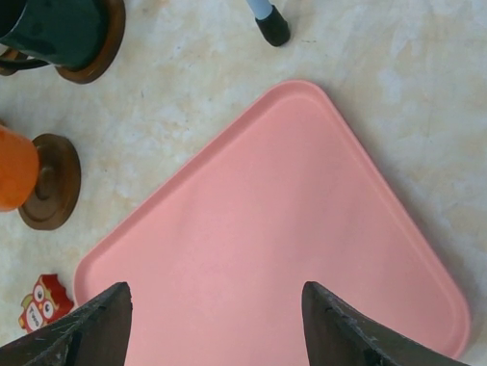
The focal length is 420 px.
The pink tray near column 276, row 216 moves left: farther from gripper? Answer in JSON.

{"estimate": false}

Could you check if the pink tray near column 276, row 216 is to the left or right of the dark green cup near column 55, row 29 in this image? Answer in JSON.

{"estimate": "right"}

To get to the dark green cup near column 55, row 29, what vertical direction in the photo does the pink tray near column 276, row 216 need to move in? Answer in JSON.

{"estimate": "up"}

